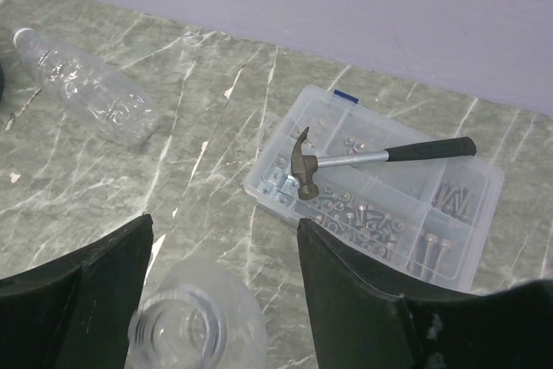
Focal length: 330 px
If this photo were placed immediately to the left of another photo, would the bottle at pixel (97,94) be closer to the join than to this photo's outer edge?
Answer:
No
Horizontally speaking, is the hammer at pixel (451,147) between the bottle at pixel (97,94) and the right edge of the image?
Answer:
Yes
